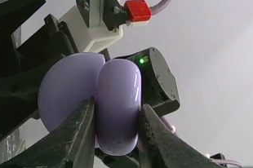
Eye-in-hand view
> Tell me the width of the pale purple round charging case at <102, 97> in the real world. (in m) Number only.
0.02
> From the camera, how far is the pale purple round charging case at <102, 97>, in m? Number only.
0.14
